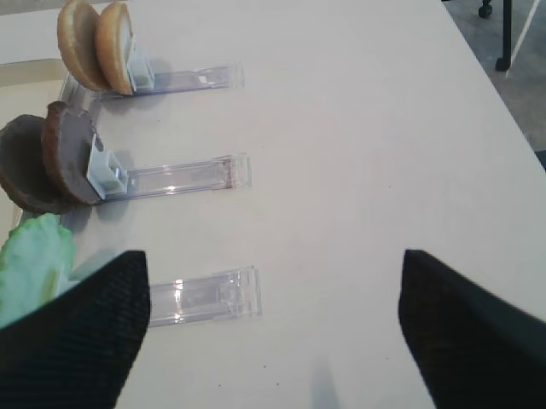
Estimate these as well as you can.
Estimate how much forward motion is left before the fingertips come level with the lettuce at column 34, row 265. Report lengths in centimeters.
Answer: approximately 13.4 centimeters
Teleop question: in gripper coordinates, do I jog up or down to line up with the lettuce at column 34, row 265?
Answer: down
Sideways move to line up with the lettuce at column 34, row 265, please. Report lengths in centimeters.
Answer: 15.6 centimeters left
